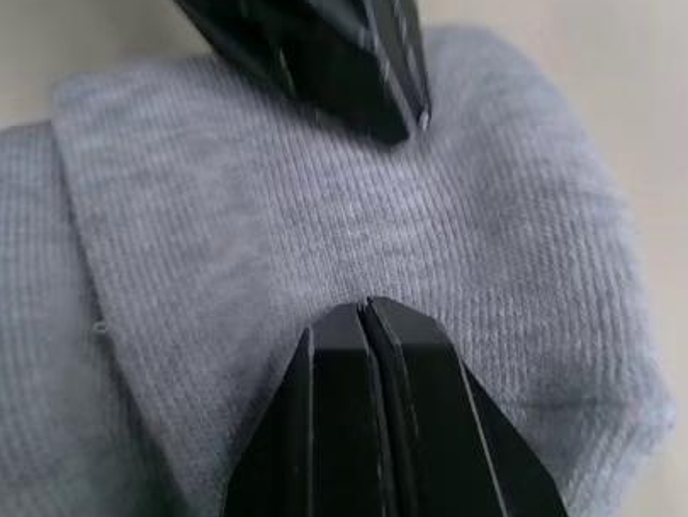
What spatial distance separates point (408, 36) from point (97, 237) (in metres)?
0.050

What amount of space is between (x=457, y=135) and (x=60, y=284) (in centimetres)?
6.1

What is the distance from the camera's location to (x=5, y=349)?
0.243ft

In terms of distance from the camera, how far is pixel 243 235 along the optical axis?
9.4 centimetres

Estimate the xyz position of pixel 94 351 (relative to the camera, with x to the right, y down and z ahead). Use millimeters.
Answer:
(-31, 12, 82)

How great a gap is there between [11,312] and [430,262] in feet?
0.187

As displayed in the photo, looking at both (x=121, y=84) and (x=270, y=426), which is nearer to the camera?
(x=270, y=426)

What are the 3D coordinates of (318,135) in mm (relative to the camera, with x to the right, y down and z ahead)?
(-4, -20, 106)

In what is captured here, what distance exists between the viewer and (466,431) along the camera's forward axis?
2.58 inches

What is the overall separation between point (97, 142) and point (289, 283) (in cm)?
3.3

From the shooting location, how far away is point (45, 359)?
0.248ft

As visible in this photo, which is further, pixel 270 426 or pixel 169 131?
pixel 169 131

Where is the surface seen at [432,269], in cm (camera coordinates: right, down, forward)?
(1.3, 0.2, 9.9)

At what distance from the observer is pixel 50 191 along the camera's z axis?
0.286 ft

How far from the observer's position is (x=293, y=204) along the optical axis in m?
0.099

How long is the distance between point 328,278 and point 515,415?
3.2 centimetres

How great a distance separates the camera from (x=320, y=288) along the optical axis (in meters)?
0.096

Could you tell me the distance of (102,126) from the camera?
0.299 feet

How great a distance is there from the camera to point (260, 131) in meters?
0.105

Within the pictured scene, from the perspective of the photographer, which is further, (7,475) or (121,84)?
(121,84)

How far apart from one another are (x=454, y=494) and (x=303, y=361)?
0.024 meters
